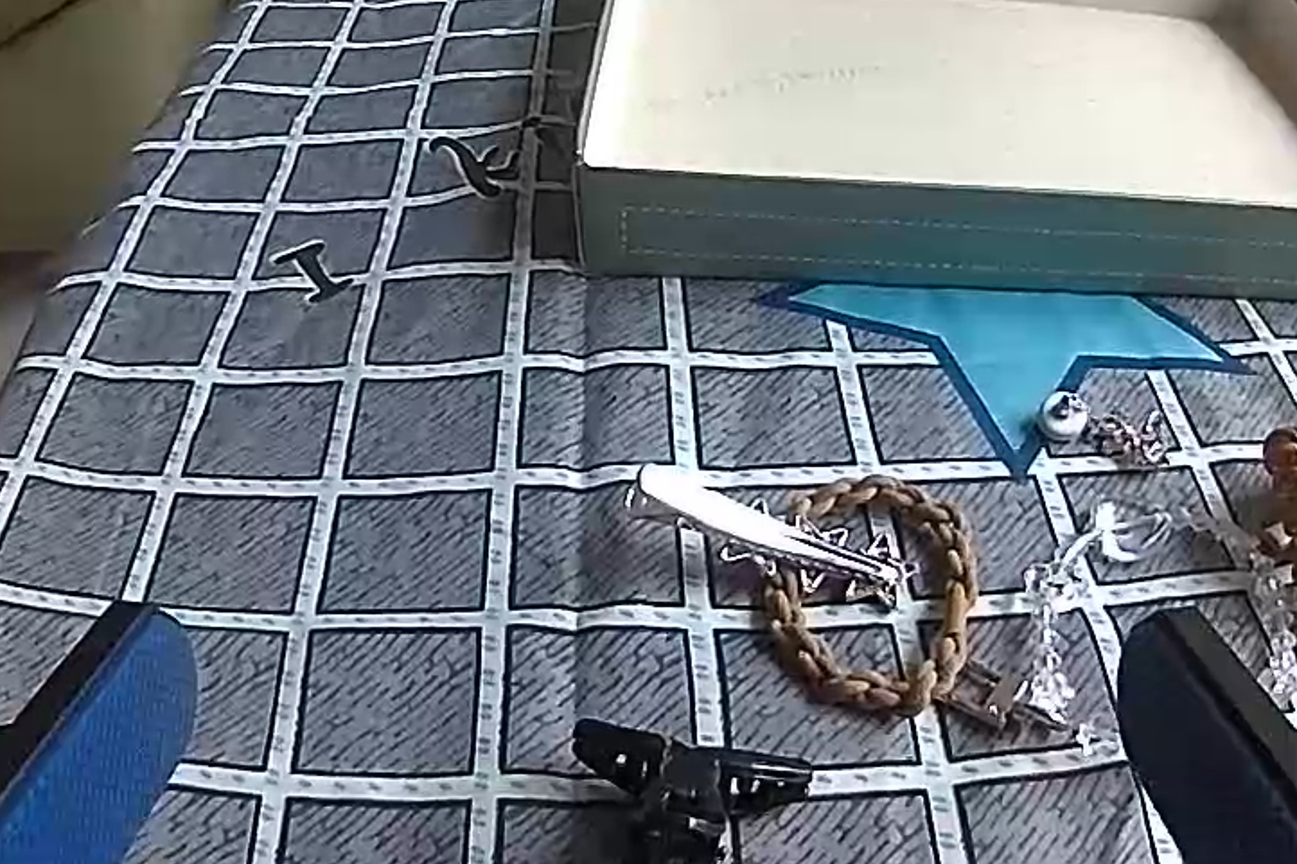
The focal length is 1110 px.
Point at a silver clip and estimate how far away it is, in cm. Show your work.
Location: (663, 489)
Endpoints: (632, 485), (903, 597)
Apparent size = sqrt((903 - 632)^2 + (597 - 485)^2) = 293 px
True size ≈ 6.5 cm
Depth = focal length * true size / apparent size = 1110 * 6.5 / 293 = 24.6 cm
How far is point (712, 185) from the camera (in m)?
0.292
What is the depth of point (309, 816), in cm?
19.0
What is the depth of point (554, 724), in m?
0.206
